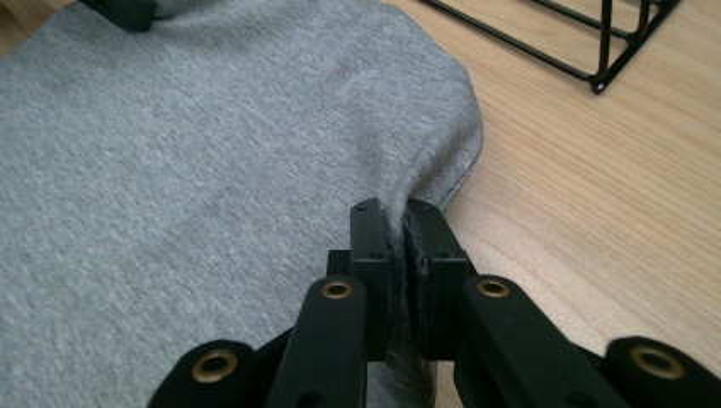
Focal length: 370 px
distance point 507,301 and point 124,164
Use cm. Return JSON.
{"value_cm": 15.3}
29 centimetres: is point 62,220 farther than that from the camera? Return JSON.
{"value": false}
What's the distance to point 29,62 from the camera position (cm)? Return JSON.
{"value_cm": 18.1}
